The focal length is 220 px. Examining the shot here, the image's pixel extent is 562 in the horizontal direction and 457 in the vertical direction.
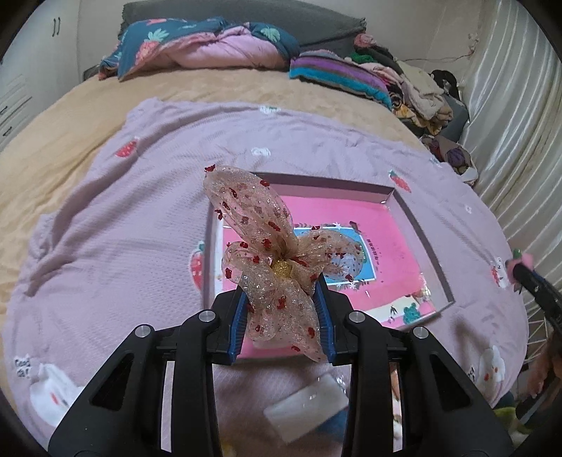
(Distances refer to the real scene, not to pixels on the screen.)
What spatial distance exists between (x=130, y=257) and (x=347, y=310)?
23.2 centimetres

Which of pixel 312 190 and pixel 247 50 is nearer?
pixel 312 190

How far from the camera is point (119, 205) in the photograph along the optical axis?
0.737ft

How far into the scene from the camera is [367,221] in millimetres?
325

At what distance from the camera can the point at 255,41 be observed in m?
0.824

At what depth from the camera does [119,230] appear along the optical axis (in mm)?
213

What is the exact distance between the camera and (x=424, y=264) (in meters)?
0.275

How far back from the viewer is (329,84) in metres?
0.919

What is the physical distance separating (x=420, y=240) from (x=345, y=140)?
31.5cm

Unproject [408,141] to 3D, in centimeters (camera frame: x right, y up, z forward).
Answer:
(48.8, 31.5, 67.9)

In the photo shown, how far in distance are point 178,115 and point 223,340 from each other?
0.471 m

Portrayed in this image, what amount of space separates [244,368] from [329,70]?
1.186m

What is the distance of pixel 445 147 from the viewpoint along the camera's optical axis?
122.1cm

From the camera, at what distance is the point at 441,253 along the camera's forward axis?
12.29 inches

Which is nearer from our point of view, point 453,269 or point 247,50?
point 453,269

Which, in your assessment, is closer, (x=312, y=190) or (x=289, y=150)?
(x=312, y=190)

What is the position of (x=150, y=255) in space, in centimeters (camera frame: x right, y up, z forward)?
(-14.5, -3.5, 20.9)
